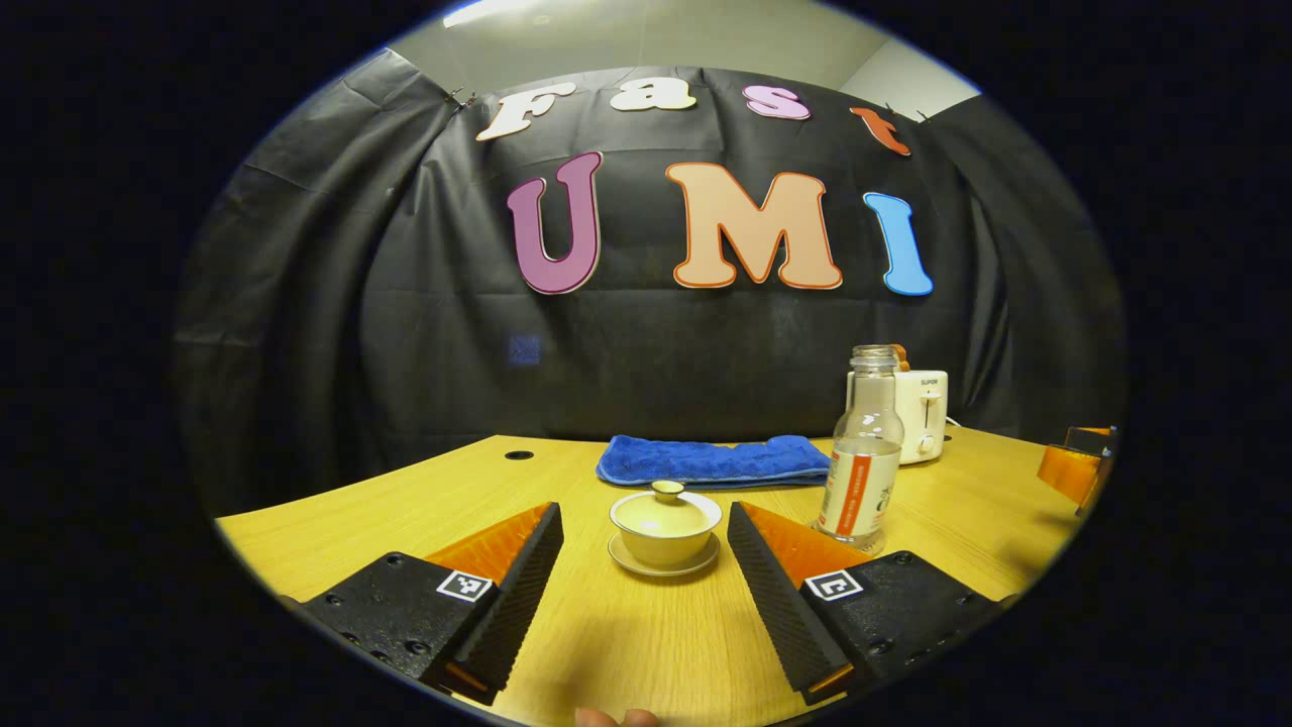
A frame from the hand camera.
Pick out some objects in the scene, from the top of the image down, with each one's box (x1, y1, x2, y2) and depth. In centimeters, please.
- colorful letter: [508, 151, 603, 295]; 60.1 cm
- colorful letter: [666, 163, 843, 289]; 52.5 cm
- colorful letter: [863, 193, 933, 296]; 50.3 cm
- clear glass bottle: [814, 345, 904, 556]; 19.3 cm
- blue towel: [597, 435, 831, 489]; 38.5 cm

